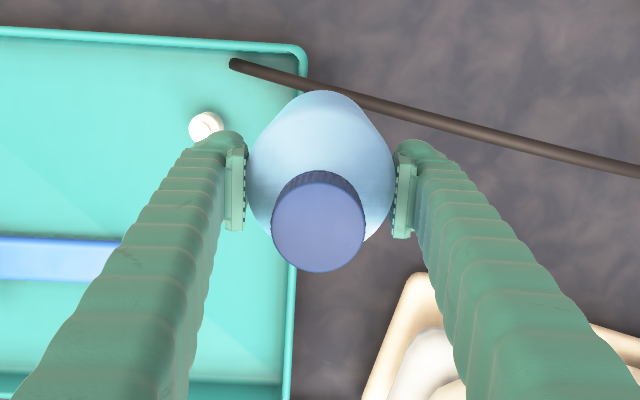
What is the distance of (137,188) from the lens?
0.557 metres

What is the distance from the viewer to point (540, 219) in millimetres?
577

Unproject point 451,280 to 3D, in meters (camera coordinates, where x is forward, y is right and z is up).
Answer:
(0.168, 0.039, -0.024)

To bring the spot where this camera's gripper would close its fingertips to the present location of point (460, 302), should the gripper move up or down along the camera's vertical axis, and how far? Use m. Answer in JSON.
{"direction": "down", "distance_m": 0.037}

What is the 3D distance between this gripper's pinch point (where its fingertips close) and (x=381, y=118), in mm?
264

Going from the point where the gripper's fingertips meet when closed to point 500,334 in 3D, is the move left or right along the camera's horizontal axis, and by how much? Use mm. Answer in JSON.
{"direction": "right", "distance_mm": 39}

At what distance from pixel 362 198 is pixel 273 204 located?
3.8 cm

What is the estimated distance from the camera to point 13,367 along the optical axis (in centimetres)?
60.1

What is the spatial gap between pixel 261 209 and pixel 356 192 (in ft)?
0.188

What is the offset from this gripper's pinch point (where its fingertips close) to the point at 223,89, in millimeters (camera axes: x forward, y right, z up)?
(233, -91, 95)

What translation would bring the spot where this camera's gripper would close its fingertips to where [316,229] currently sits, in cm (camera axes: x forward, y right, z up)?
(-10.3, -0.1, -2.0)

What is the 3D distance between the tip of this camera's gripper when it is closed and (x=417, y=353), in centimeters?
23.5

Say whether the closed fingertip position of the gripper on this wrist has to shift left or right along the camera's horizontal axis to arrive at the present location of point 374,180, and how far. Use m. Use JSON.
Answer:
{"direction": "right", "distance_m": 0.024}

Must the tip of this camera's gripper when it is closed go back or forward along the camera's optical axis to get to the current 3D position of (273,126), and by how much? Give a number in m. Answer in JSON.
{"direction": "back", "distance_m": 0.039}

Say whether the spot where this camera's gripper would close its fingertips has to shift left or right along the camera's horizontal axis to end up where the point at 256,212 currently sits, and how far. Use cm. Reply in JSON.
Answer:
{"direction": "left", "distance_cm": 2.9}

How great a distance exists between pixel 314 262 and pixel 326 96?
15.9 cm

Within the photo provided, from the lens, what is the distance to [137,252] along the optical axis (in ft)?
0.477

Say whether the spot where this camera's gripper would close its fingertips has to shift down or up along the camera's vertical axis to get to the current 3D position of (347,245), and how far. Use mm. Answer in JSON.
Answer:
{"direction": "down", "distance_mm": 26}

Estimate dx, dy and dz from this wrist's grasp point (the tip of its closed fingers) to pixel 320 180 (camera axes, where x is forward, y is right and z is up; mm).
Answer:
(-104, 1, -3)

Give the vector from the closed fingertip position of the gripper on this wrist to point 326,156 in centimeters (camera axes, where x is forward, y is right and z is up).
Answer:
(-6.8, 0.3, 0.8)
